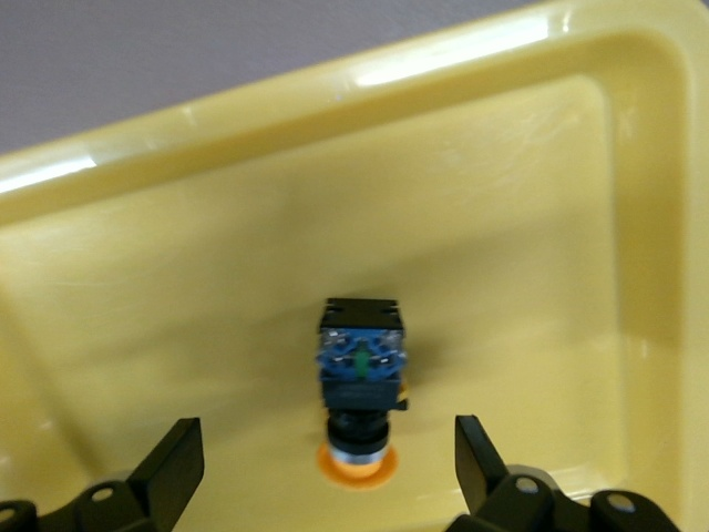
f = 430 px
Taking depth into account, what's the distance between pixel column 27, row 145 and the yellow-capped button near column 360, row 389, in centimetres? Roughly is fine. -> About 17 cm.
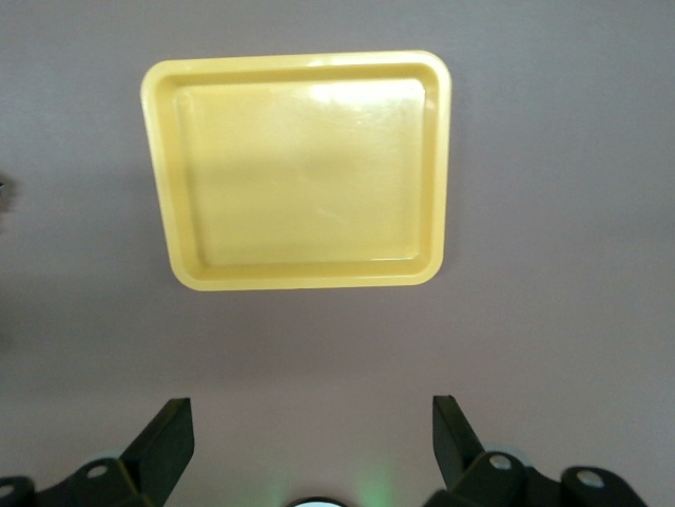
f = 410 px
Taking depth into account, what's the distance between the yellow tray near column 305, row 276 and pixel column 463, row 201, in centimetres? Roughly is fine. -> About 21 cm.
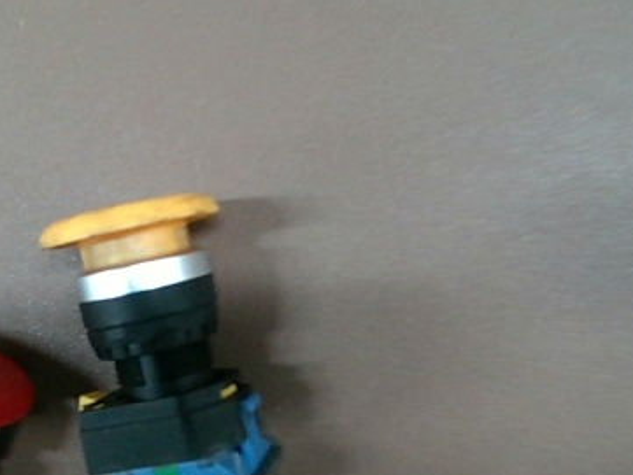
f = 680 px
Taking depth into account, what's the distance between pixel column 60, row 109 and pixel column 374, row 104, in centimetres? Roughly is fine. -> About 8 cm.
